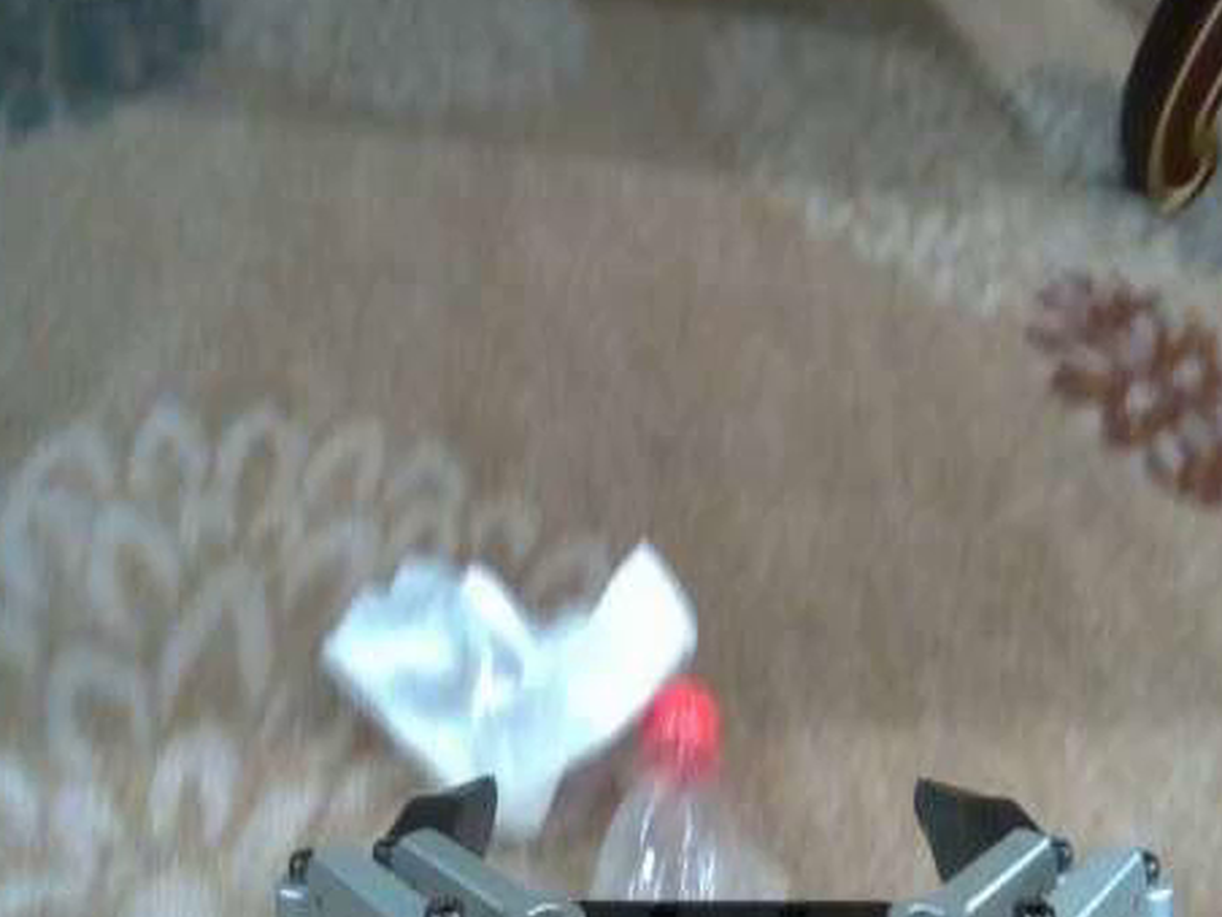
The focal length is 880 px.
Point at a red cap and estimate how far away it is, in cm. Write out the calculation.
Location: (682, 723)
Opposite edges: (642, 727), (717, 727)
Apparent size = 717 − 642 = 75 px
True size ≈ 3.0 cm
Depth = focal length × true size ÷ apparent size = 880 × 3.0 ÷ 75 = 35.2 cm
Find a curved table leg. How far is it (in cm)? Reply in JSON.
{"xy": [1161, 160], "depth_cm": 80.6}
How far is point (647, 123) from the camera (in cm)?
72.3
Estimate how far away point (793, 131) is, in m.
0.77
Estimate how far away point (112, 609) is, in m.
0.37
